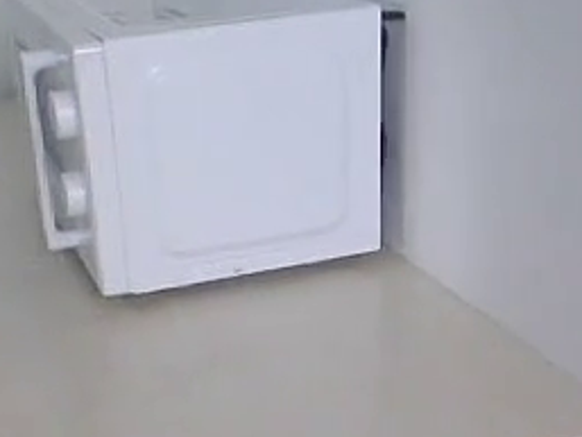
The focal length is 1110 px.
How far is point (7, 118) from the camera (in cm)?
187.5
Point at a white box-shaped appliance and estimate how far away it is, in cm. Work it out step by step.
Pixel: (200, 100)
Endpoints: (34, 147), (378, 106)
Size in the image = sqrt((378 - 34)^2 + (147 - 106)^2) = 346 px
True size ≈ 34.8 cm
Depth = focal length * true size / size in the image = 1110 * 34.8 / 346 = 111.6 cm
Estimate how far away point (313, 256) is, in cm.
116.4
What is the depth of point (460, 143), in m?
1.023
